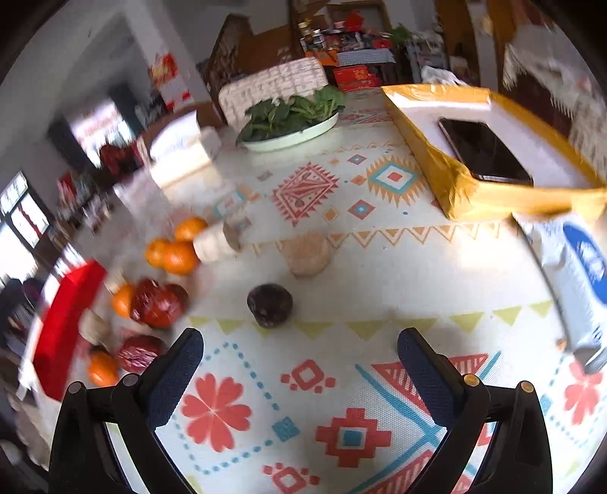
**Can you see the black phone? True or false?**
True

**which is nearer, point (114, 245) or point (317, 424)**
Point (317, 424)

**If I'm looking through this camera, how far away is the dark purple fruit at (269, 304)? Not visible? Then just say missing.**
12.9cm

